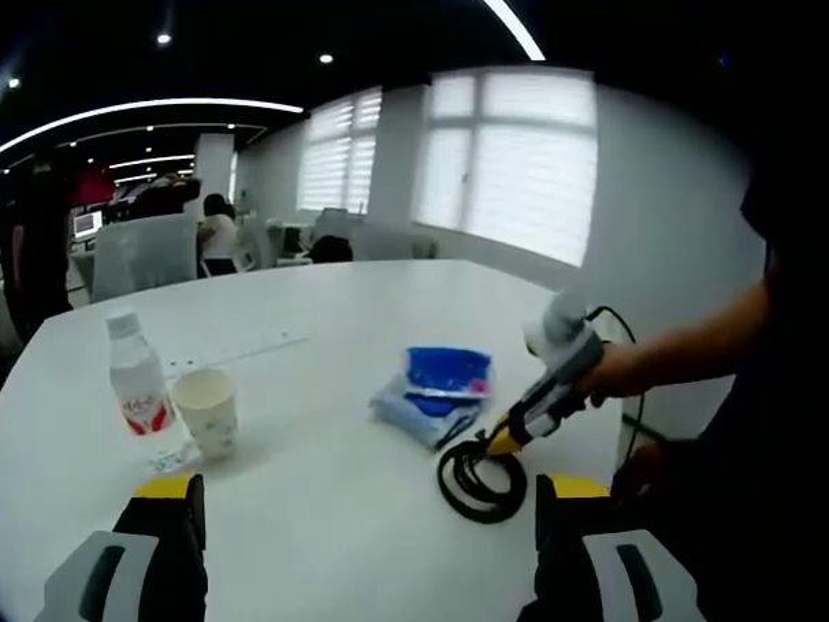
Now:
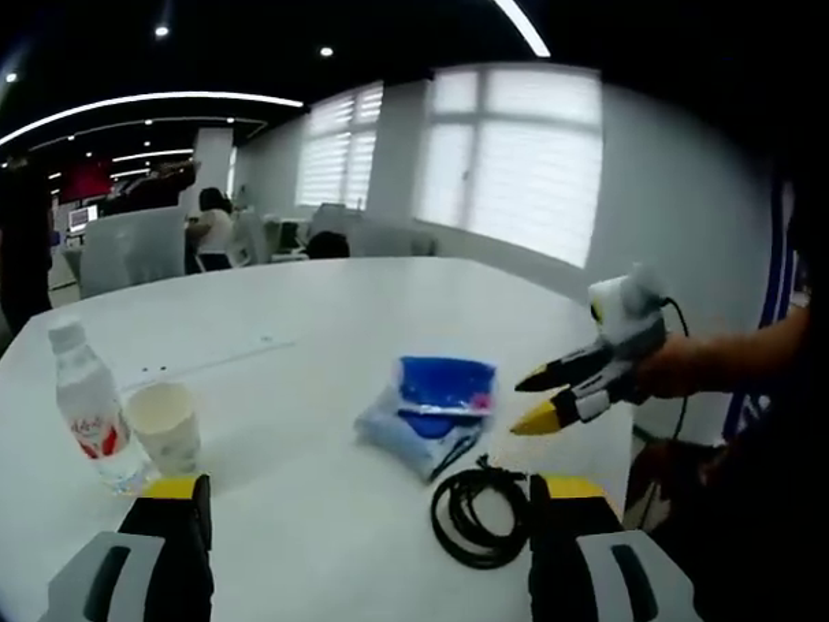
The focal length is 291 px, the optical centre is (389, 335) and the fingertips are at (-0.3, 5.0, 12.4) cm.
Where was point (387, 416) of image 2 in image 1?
[397, 398]
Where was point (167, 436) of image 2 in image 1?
[211, 413]
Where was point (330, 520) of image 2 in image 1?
[350, 484]
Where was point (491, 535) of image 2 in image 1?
[493, 492]
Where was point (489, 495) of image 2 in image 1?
[488, 462]
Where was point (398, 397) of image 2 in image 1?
[406, 382]
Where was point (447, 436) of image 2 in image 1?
[449, 415]
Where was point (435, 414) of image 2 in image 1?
[438, 397]
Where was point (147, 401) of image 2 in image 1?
[190, 383]
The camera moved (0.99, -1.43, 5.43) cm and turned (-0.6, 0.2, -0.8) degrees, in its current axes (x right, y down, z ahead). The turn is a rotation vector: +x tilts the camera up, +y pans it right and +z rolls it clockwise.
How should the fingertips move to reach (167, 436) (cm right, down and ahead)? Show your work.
Match in image 1: (211, 413)
Lens distortion: too large to triangulate
Estimated depth ≈ 17.9 cm
Right of the camera ≈ -18.6 cm
Down from the camera ≈ 8.5 cm
Offset = (right, down, depth) − fingertips = (-18.6, 8.5, 17.9) − (-0.3, 5.0, 12.4) = (-18.3, 3.5, 5.5) cm
Between the fingers? no
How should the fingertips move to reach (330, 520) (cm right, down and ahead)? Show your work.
Match in image 1: (350, 484)
Lens distortion: too large to triangulate
Estimated depth ≈ 21.5 cm
Right of the camera ≈ -5.2 cm
Down from the camera ≈ 16.4 cm
Offset = (right, down, depth) − fingertips = (-5.2, 16.4, 21.5) − (-0.3, 5.0, 12.4) = (-4.9, 11.4, 9.1) cm
Between the fingers? no
